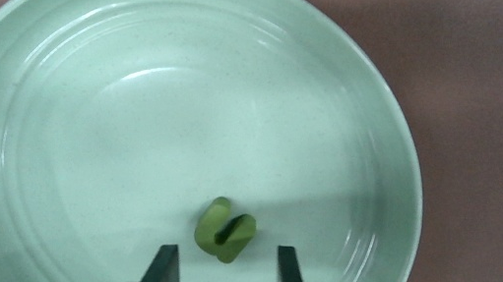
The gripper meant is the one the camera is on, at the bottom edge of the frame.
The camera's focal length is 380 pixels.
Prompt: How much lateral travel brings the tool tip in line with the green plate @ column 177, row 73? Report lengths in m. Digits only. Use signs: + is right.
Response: -0.020

